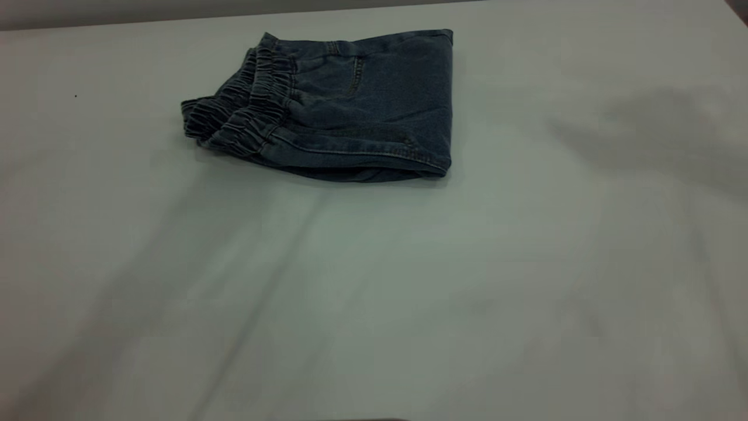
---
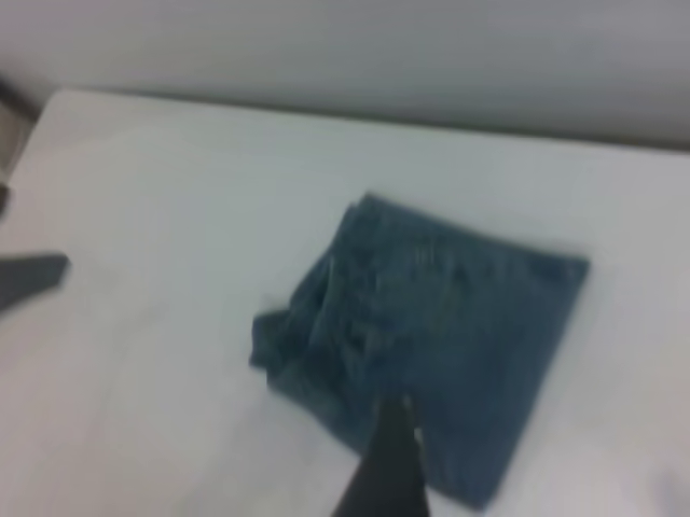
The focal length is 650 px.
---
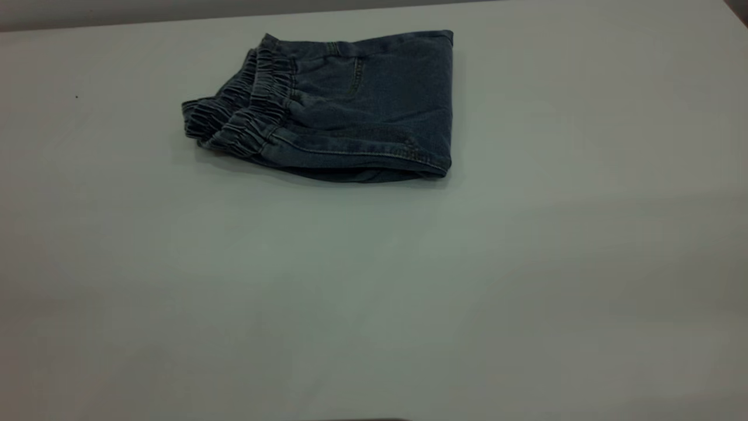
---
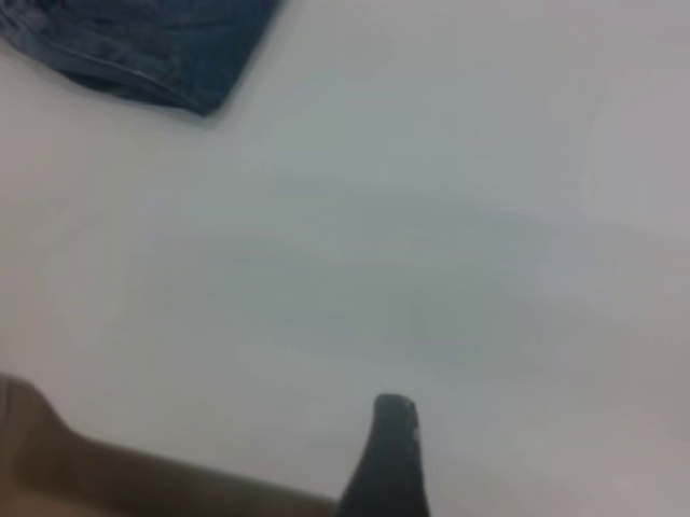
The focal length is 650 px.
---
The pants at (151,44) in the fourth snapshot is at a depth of 21.2 inches.
